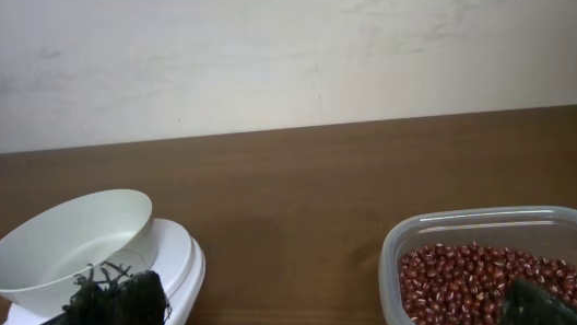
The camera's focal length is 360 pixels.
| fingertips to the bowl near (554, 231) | 0.226 metres. |
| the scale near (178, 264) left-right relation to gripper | Left. |
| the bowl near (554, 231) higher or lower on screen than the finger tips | Higher. |
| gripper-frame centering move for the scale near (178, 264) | Left: 0.140 metres, down: 0.137 metres. |
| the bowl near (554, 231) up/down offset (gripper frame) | Down: 0.080 metres. |
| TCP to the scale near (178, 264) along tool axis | 0.172 metres. |
